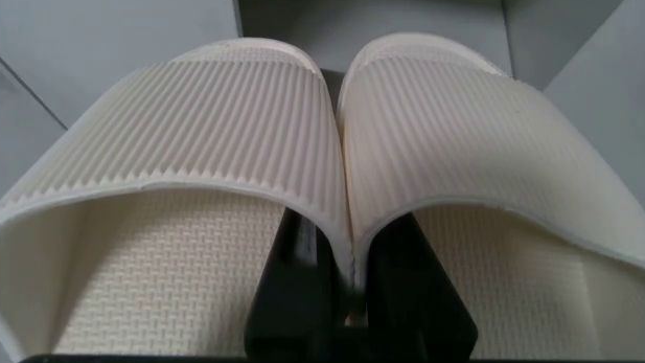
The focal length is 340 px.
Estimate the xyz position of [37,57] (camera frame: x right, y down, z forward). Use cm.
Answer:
(-27.8, -12.1, 32.4)

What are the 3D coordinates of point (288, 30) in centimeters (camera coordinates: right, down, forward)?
(-4.2, -18.3, 41.2)

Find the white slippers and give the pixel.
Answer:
(330, 181)

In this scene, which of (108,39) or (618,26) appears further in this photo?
(108,39)

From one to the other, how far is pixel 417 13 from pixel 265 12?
0.19 metres

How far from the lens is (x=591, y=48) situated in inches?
8.98

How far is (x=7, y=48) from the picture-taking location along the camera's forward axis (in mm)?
321

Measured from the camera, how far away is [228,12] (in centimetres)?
25.2

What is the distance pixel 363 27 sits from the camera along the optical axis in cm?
40.2

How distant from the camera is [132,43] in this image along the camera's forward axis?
292mm

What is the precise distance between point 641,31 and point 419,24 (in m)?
0.23

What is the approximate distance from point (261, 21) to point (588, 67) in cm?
34.0

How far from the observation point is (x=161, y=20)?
0.27 metres

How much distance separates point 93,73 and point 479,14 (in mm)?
432

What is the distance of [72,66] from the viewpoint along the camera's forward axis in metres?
0.33

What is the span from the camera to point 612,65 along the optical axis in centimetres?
23.3
